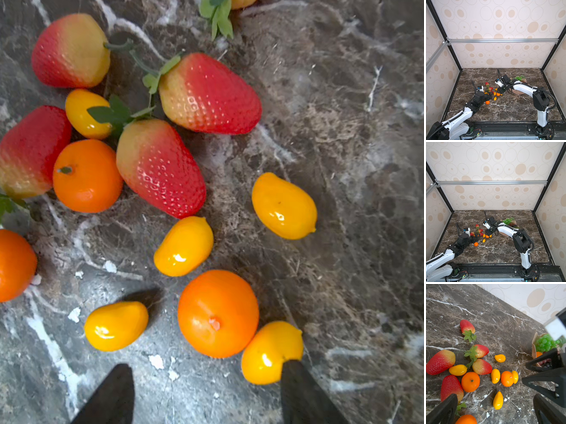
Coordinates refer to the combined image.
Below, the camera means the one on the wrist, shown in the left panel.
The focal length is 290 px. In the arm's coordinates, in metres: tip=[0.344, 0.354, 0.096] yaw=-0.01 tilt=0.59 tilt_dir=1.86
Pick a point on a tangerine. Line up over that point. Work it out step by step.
Tangerine: at (217, 313)
Going straight down, the gripper lands at: (224, 331)
Gap right in the picture: about -0.003 m
Gap up in the picture: about 0.008 m
Picture right, in the arm's axes = (cos(yaw), sin(yaw)) = (cos(-0.01), sin(-0.01)) = (1.000, -0.010)
Picture up, in the arm's axes = (-sin(yaw), cos(yaw)) = (0.010, 1.000)
Move = gap right * picture right + gap up * picture up = -0.003 * (1.000, -0.010) + 0.008 * (0.010, 1.000) = (-0.003, 0.008) m
Goal = tip + move = (0.344, 0.354) + (-0.003, 0.008) = (0.341, 0.362) m
Length of the move = sqrt((-0.003)^2 + 0.008^2) = 0.009 m
Lined up before the move (within 0.02 m)? 0.009 < 0.02, so yes
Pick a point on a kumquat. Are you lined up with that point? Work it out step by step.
Kumquat: at (269, 353)
Going straight down, the gripper lands at: (224, 331)
Gap right in the picture: about 0.022 m
Gap up in the picture: about -0.013 m
Picture right, in the arm's axes = (cos(yaw), sin(yaw)) = (cos(-0.01), sin(-0.01)) = (1.000, -0.010)
Picture up, in the arm's axes = (-sin(yaw), cos(yaw)) = (0.010, 1.000)
Move = gap right * picture right + gap up * picture up = 0.022 * (1.000, -0.010) + (-0.013) * (0.010, 1.000) = (0.022, -0.013) m
Goal = tip + move = (0.344, 0.354) + (0.022, -0.013) = (0.366, 0.341) m
Length of the move = sqrt(0.022^2 + (-0.013)^2) = 0.026 m
Lined up (within 0.02 m)? 0.026 >= 0.02, so no
